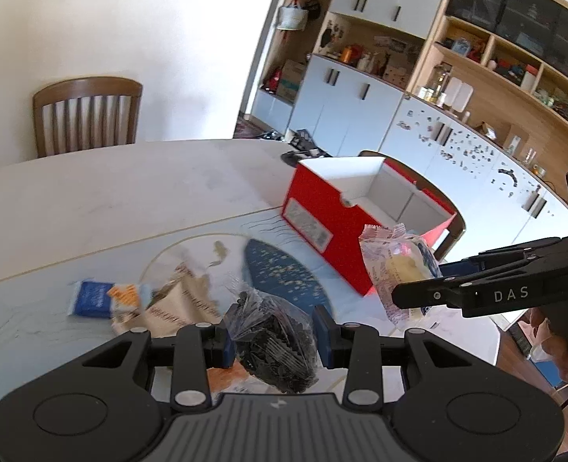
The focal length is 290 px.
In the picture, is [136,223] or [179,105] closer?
[136,223]

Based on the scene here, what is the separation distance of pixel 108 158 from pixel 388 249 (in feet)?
1.774

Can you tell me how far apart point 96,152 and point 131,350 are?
58.2 centimetres

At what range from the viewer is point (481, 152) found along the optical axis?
162.2 cm

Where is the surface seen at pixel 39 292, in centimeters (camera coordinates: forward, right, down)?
(25.0, -28.4, 7.0)

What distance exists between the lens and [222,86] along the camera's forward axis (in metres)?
1.300

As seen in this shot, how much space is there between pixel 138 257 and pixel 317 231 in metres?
0.268

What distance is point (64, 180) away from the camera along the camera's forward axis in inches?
16.18

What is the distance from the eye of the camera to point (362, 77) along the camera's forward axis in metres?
2.139

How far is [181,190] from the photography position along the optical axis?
19.42 inches

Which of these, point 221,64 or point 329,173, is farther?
point 221,64

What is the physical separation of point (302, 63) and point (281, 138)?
2.712 ft

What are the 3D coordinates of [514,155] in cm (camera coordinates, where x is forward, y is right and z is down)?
(158.2, 164.5, -55.4)

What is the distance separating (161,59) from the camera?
1013 mm

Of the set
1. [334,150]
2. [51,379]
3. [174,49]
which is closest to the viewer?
[51,379]

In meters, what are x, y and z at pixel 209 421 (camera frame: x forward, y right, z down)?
(0.050, -0.015, 0.039)

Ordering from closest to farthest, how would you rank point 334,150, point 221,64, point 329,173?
point 329,173 < point 221,64 < point 334,150

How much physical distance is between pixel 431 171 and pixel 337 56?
1.453 metres

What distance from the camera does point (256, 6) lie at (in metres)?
1.086

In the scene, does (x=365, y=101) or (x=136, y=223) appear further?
(x=365, y=101)

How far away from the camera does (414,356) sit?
76 mm

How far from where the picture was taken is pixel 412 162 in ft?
6.631

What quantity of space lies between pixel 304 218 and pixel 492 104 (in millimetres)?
2182
